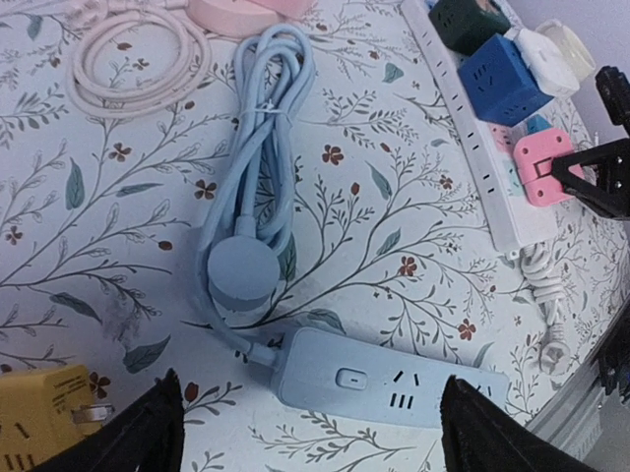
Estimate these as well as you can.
If you reflected this image in a mirror held along its side edge, would the reflection show the blue cube near [499, 84] to the right or left of the white power strip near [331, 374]?
=> left
To reach the pink adapter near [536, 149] from the image centre, should the gripper move away from or towards the image's left edge?
=> away from
Which side of the blue cube near [499, 84], right or left in the image, would need padding to protect it from a sideways knock against the white power strip?
=> left
If a radar at the camera scanned the scene, which of the pink adapter or the white power strip would give the shorter echo delay?
=> the white power strip
Are both of these false from the camera's view: 'the pink adapter is right of the gripper' and 'the gripper is left of the pink adapter'?
=> no
